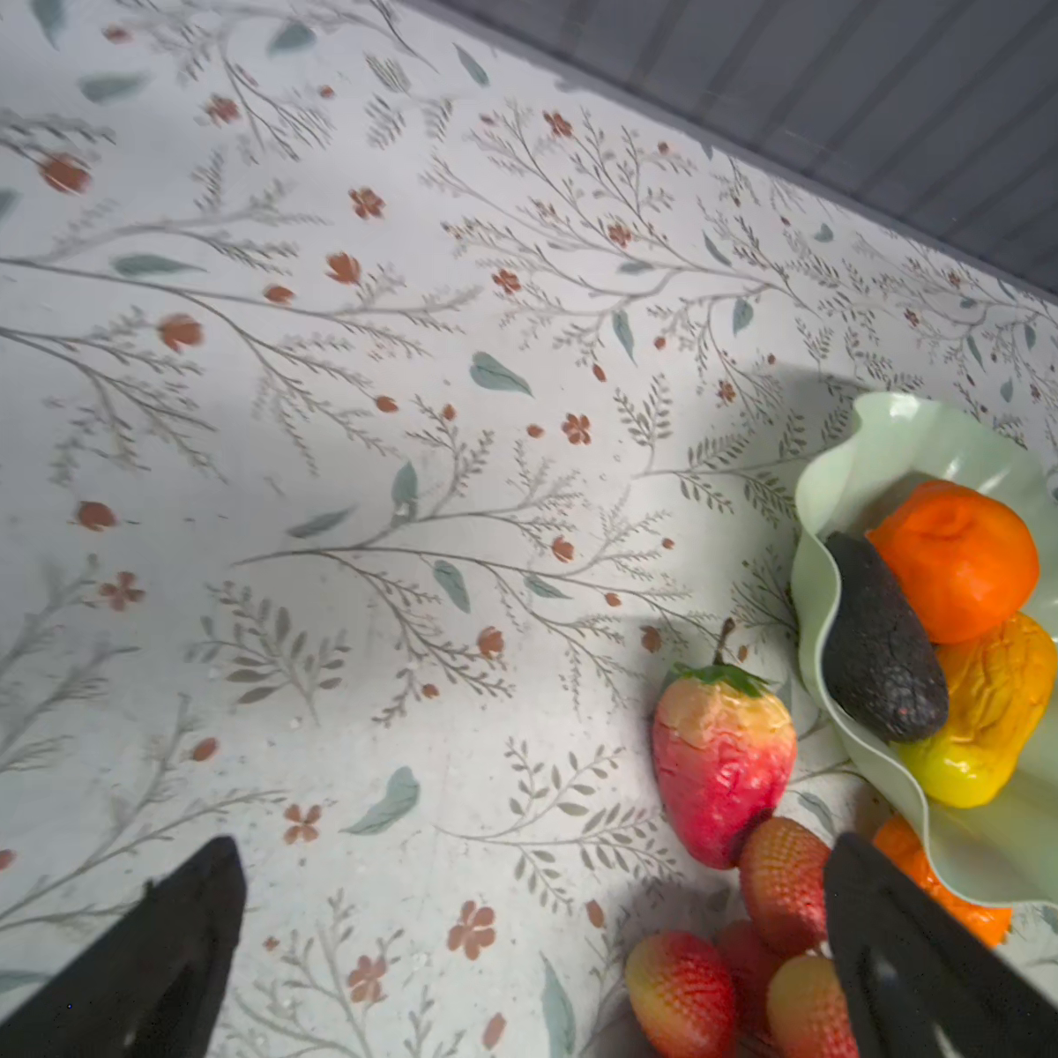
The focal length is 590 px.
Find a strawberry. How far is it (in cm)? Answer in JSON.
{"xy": [675, 972], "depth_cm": 19.8}
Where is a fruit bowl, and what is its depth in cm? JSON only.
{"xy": [1057, 843], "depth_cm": 25.6}
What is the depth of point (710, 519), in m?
0.308
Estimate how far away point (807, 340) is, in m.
0.390
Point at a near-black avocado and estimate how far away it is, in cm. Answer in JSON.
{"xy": [887, 685], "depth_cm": 26.0}
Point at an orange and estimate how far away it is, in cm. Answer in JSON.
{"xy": [957, 548], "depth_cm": 28.4}
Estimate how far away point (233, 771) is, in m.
0.192
